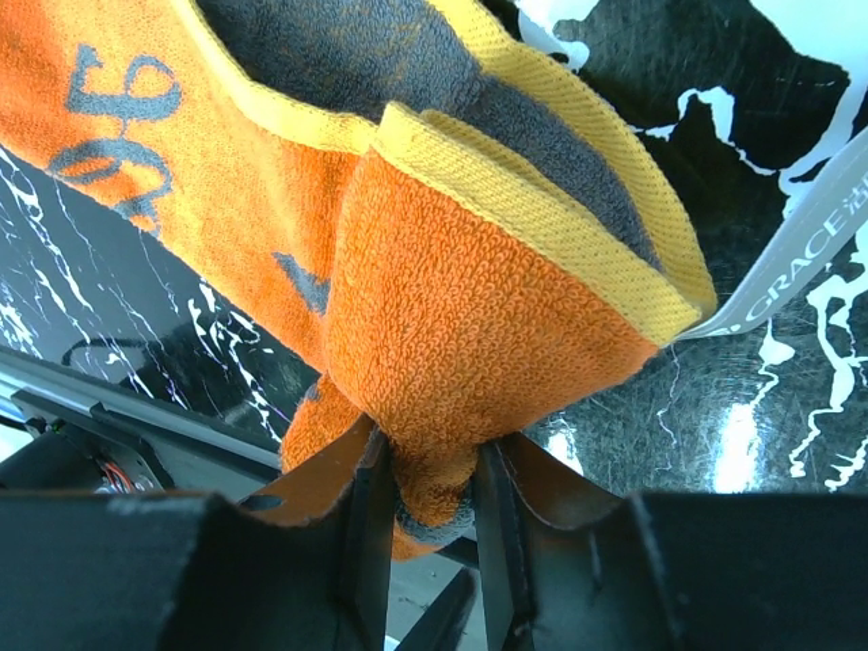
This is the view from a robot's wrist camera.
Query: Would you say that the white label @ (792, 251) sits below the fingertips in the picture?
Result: no
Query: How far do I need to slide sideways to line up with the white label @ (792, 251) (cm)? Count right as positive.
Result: 7.7
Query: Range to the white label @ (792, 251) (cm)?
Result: 11.2
